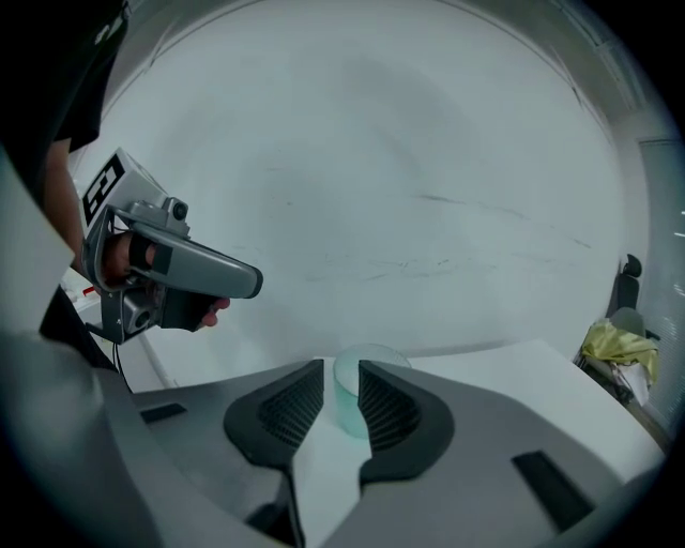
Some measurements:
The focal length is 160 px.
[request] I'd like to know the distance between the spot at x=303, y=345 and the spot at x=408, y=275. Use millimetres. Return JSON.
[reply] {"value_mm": 295}
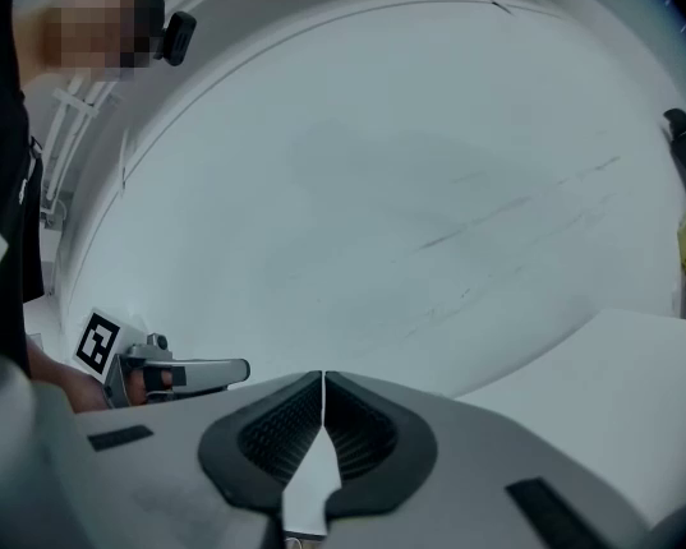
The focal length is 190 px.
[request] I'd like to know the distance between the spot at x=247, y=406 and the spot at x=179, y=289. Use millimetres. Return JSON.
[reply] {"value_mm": 723}
